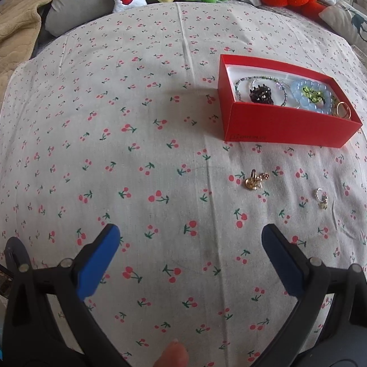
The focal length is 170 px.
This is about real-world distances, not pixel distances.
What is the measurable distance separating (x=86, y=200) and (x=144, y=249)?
0.254 ft

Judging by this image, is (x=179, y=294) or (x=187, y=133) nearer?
(x=179, y=294)

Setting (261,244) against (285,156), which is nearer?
(261,244)

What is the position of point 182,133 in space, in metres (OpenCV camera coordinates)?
(-0.001, -0.051, 0.174)

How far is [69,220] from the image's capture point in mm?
151

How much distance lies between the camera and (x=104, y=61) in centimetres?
23.0

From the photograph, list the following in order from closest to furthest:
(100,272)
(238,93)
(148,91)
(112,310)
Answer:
(100,272), (112,310), (238,93), (148,91)

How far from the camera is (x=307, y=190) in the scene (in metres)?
0.150

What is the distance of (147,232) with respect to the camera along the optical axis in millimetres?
145

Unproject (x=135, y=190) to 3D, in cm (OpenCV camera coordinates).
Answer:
(-4.5, 0.6, 15.7)

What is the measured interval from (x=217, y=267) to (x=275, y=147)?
136 millimetres

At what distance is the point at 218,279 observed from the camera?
12.6 centimetres

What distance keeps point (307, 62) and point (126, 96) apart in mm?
364

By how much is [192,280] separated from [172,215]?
60 mm

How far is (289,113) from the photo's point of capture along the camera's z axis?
0.417ft

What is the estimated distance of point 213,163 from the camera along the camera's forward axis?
6.45 inches

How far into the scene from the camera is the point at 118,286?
0.127m
